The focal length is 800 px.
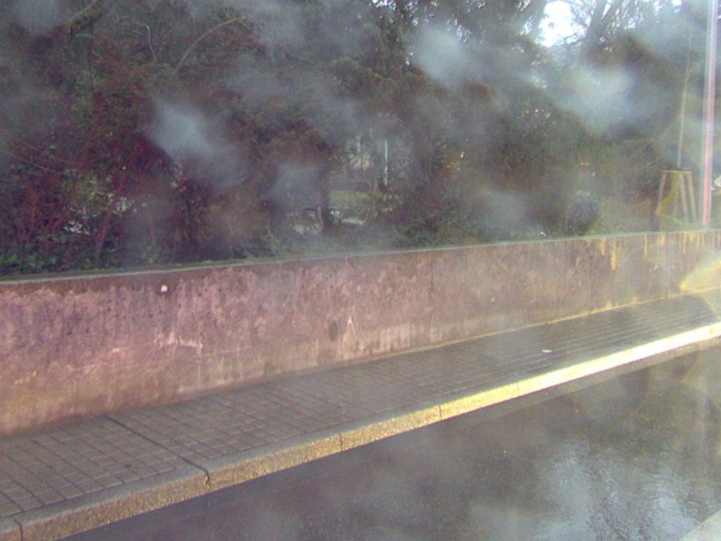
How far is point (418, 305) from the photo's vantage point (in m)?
6.93

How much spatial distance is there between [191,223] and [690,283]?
298 inches

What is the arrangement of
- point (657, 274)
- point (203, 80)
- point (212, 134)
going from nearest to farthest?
point (212, 134) < point (203, 80) < point (657, 274)

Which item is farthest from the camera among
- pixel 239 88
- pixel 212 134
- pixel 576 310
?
pixel 576 310

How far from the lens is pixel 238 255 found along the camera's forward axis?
24.1ft

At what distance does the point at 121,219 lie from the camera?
23.2 ft

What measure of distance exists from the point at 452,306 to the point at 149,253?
2707 mm

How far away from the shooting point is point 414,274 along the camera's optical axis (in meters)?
6.88

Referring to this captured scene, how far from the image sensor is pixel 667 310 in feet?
32.6

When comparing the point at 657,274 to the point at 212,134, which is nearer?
the point at 212,134

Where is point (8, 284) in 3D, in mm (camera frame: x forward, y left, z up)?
(5930, 2734, -124)

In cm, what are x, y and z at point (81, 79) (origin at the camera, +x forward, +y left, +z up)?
(659, 242, 160)

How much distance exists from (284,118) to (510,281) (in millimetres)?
2680

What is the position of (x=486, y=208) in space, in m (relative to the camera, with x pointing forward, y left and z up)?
(10.18, -1.51, 0.75)

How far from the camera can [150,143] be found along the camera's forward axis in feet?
19.9

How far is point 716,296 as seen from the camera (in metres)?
11.7

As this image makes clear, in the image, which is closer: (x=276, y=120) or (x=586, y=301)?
(x=276, y=120)

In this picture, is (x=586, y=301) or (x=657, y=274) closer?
(x=586, y=301)

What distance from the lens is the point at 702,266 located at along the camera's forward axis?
11799 mm

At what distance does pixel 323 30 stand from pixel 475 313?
4.17 metres

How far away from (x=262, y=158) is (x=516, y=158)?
14.8 ft

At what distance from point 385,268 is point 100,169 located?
295 centimetres

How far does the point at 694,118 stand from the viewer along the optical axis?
821 inches
